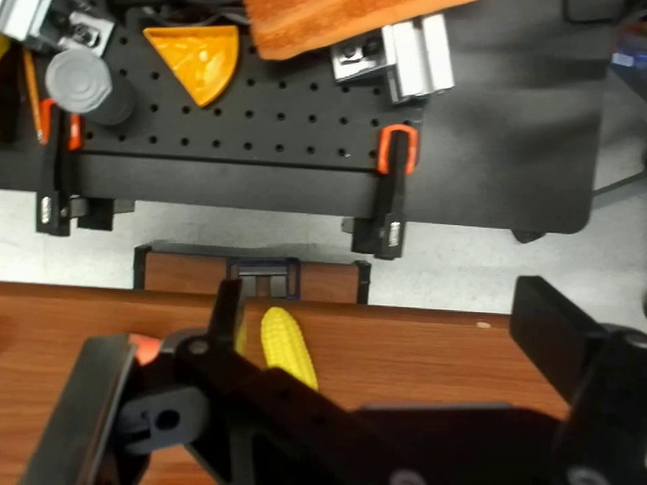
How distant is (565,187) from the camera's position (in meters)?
0.440

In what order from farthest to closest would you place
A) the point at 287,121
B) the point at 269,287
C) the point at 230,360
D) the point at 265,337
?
the point at 269,287
the point at 287,121
the point at 265,337
the point at 230,360

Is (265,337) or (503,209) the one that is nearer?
(265,337)

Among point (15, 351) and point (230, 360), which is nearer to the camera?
point (230, 360)

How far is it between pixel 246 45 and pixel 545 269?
41.47 inches

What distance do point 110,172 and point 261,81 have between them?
149 mm

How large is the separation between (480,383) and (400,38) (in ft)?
0.939

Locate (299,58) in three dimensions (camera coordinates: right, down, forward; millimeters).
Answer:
(-20, -153, 411)

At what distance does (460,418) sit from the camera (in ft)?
0.299

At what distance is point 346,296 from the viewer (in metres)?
1.189

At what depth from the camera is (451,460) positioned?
8.1cm

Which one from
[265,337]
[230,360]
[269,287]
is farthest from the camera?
[269,287]

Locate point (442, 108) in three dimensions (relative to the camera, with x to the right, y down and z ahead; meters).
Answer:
(0.100, -0.113, 0.426)

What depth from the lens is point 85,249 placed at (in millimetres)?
1206

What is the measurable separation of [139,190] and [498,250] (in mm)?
1001

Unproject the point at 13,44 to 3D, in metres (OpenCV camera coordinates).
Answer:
(-0.254, -0.162, 0.390)

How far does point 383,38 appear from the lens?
37.9 centimetres

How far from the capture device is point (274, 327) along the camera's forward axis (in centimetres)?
36.9

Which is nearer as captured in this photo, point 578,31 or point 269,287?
point 578,31

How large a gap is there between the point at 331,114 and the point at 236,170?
9.3 cm

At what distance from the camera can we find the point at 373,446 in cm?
7.5

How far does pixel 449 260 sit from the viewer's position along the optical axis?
122.2 cm

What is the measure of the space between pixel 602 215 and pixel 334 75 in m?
1.063
